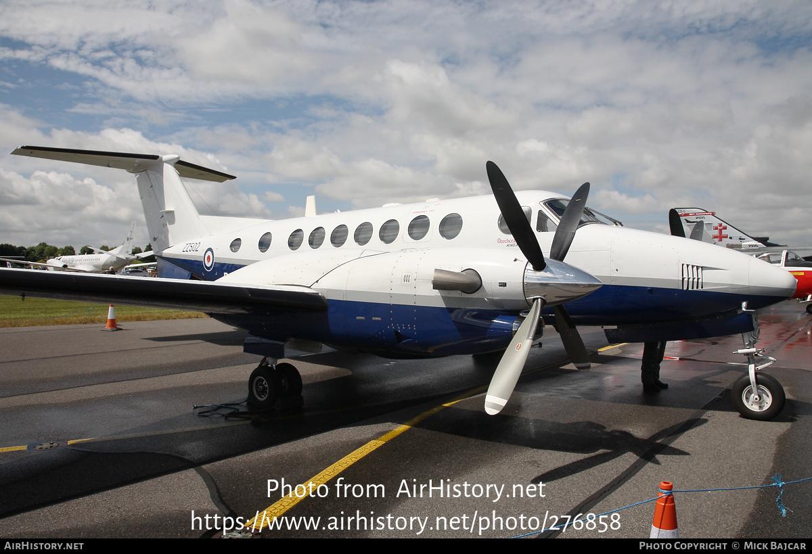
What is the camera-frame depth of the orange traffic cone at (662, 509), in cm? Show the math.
Edges: (664, 481), (664, 538)
True size across the view ≈ 30.6 cm
Size in pixels = 538 − 481 = 57 px
Focal length ≈ 450 px
Depth = focal length × true size ÷ size in pixels = 450 × 30.6 ÷ 57 = 241.6 cm
